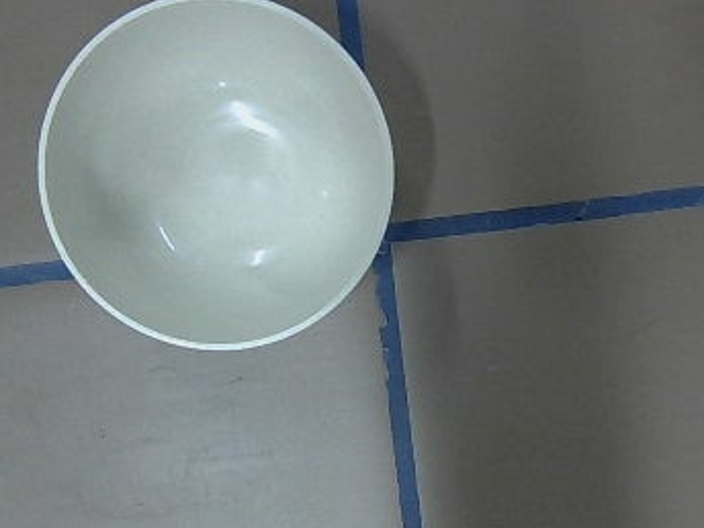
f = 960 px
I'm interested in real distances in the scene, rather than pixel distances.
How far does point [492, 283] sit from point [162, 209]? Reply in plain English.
About 17.0 cm apart.
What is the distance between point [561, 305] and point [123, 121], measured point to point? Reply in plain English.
Looks like 23.3 cm.
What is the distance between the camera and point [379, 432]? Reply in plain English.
Around 49.7 cm.
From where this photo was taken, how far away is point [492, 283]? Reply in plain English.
It's roughly 48.6 cm from the lens.
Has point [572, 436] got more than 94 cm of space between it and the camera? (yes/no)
no
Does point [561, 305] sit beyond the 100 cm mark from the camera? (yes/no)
no
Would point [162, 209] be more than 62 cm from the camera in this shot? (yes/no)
no
